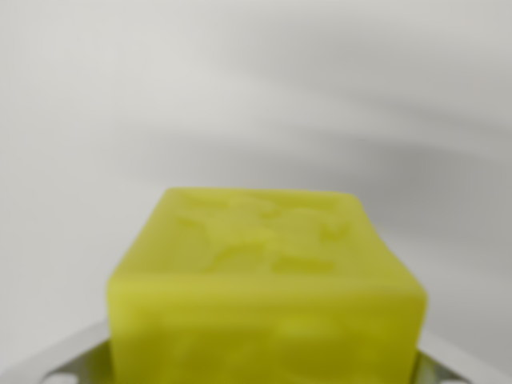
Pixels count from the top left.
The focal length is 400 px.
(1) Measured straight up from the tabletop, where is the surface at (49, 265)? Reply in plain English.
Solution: Relative to the tabletop, the height of the surface at (49, 265) is 0mm.
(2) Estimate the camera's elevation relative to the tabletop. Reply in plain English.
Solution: The lens's height over the tabletop is 276mm.
